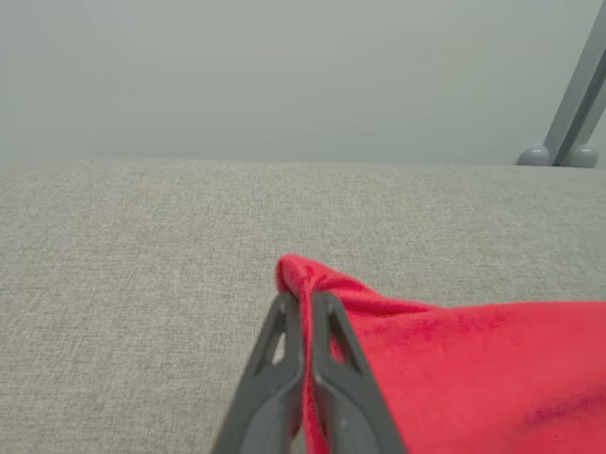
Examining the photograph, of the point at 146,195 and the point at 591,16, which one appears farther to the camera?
the point at 591,16

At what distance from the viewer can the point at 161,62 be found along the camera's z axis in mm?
521

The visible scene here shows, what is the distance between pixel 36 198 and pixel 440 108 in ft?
1.49

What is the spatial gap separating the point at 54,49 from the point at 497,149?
543mm

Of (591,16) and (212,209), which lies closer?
(212,209)

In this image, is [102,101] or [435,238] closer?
[435,238]

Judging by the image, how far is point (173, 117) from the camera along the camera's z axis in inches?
22.08

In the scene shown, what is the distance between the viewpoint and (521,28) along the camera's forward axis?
50.8 cm

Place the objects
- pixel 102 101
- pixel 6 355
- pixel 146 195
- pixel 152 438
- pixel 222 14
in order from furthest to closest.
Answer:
pixel 102 101
pixel 222 14
pixel 146 195
pixel 6 355
pixel 152 438

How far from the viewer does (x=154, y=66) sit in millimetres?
525

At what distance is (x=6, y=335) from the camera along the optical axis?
0.19 meters

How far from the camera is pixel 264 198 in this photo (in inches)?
10.90

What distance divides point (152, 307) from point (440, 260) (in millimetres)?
140

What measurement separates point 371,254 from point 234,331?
0.08 metres

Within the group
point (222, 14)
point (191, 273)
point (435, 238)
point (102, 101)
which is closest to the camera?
point (191, 273)

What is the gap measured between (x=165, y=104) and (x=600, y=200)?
460mm

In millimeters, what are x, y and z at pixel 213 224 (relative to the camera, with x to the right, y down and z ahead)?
(-49, -1, 251)

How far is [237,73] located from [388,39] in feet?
0.56

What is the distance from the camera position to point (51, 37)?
0.50 meters

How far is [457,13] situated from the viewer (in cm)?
49.8

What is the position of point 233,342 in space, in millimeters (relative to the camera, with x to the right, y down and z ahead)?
(-29, 48, 182)

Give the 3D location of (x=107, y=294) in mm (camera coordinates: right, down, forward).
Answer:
(-89, 31, 205)

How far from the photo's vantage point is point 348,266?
222 millimetres
